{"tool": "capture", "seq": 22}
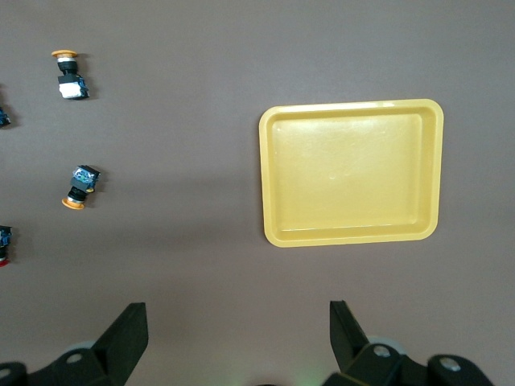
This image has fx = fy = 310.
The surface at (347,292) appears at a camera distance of 65 cm.
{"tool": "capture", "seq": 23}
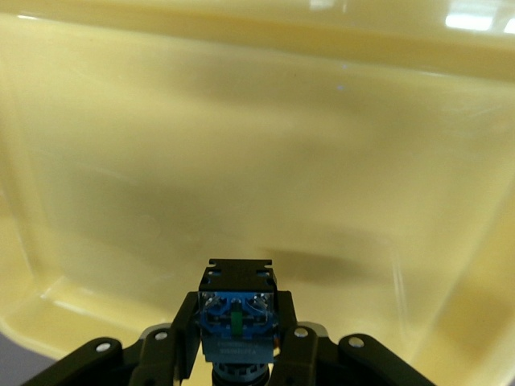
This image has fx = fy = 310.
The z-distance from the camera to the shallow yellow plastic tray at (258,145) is 15 cm.
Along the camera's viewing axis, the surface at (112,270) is 22 cm out.
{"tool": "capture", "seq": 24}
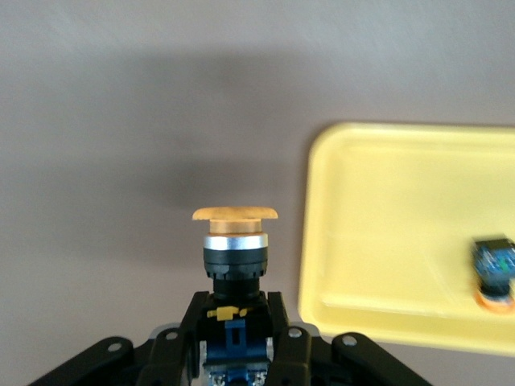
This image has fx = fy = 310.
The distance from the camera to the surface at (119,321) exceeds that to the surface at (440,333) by 10 cm.
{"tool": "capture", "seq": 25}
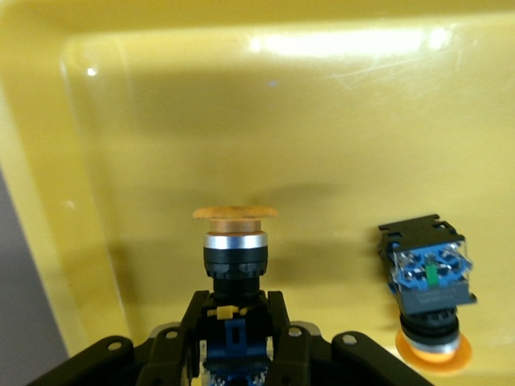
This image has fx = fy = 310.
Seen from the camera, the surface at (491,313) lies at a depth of 19 cm.
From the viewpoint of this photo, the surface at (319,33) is 14 cm away.
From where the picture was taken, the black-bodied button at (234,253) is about 13 cm away.
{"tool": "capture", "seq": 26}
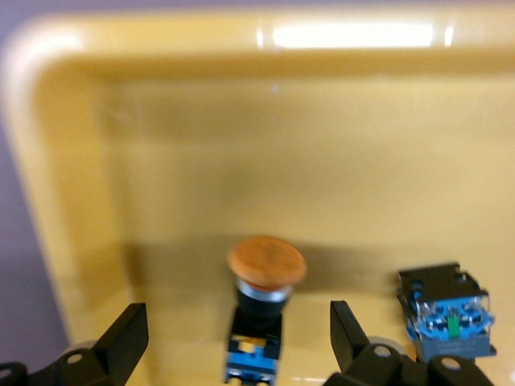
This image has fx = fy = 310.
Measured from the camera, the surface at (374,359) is 10 cm away.
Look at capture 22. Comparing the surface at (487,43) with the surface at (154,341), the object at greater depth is the surface at (154,341).
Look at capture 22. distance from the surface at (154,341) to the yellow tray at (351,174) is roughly 55 cm
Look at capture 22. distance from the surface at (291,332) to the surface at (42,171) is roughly 60 cm
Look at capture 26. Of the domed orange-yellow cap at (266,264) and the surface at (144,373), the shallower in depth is the domed orange-yellow cap at (266,264).
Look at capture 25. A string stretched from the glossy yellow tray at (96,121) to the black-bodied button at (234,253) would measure 10 cm.
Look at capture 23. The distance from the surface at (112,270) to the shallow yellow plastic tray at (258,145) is 15 cm.
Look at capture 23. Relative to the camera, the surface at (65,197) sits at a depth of 20 cm.
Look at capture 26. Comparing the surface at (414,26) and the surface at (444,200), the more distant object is the surface at (444,200).
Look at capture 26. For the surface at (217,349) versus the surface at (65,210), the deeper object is the surface at (217,349).
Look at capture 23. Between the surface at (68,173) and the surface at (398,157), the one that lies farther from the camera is the surface at (68,173).
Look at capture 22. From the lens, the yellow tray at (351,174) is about 60 cm away.
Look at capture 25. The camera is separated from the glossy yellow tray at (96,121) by 16 cm.
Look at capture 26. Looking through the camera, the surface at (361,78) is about 14 cm away.
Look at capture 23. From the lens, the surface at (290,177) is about 15 cm away.
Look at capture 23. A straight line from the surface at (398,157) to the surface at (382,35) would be 5 cm long.
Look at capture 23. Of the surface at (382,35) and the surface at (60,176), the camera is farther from the surface at (60,176).
